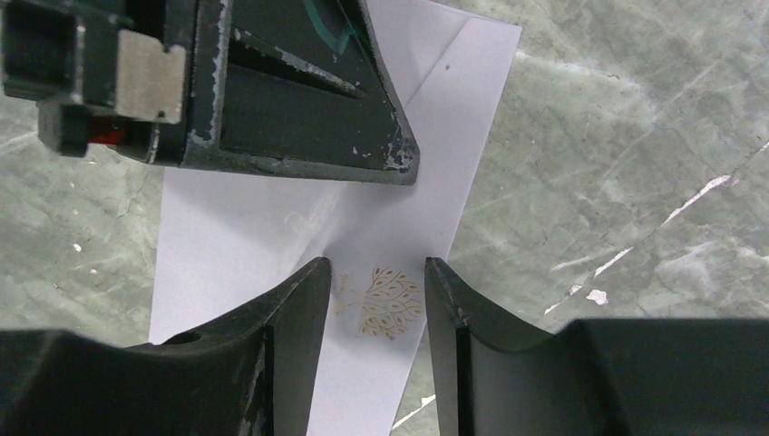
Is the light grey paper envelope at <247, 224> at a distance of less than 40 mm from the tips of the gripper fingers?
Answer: No.
